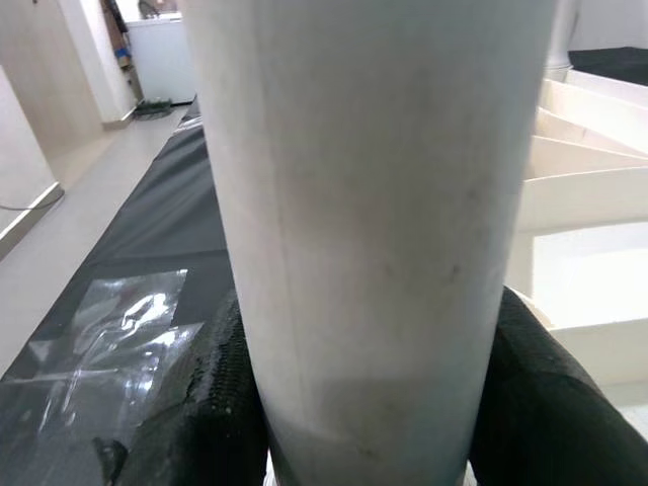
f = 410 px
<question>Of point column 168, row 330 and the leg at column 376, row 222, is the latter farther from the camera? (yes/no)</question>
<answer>No</answer>
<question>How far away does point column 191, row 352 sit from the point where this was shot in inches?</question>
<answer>Somewhere near 2.7 inches.</answer>
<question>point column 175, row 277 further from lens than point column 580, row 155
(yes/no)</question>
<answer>No</answer>
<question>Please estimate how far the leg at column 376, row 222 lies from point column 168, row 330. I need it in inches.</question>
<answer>About 7.9 inches, straight-line.</answer>
